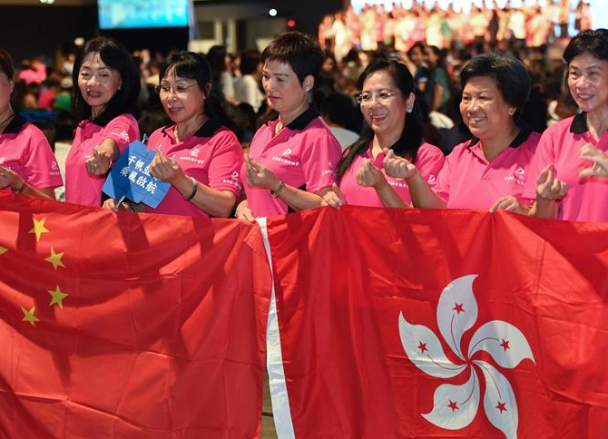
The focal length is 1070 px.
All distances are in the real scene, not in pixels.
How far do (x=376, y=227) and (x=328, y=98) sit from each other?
261 centimetres

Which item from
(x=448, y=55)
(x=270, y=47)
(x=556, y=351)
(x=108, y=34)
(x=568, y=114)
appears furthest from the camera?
(x=108, y=34)

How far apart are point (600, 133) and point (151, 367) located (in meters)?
1.62

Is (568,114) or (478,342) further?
(568,114)

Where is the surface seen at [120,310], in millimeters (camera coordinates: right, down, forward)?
(-614, 305, 3580)

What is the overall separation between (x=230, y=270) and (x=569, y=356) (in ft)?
3.55

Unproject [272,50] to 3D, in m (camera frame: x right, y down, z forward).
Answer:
(-0.11, -0.57, 3.63)

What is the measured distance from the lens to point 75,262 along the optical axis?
12.0 ft

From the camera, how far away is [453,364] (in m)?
3.17

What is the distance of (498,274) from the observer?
3.09 metres

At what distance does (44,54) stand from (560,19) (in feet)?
45.6

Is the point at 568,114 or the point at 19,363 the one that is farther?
the point at 568,114

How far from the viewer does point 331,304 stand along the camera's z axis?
10.9ft

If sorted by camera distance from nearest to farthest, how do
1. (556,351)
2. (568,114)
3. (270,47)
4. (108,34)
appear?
(556,351), (270,47), (568,114), (108,34)

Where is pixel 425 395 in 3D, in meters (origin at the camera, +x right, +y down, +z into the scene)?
(0.36, 0.53, 3.23)

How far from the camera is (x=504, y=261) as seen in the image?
3081 mm

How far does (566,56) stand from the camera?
334cm

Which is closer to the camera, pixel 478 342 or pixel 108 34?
pixel 478 342

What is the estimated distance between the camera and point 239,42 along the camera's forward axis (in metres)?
24.9

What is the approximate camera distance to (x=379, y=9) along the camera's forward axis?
1776 centimetres

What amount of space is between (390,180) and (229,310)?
675 millimetres

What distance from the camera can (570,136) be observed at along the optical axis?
3299 millimetres

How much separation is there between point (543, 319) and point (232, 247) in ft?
3.28
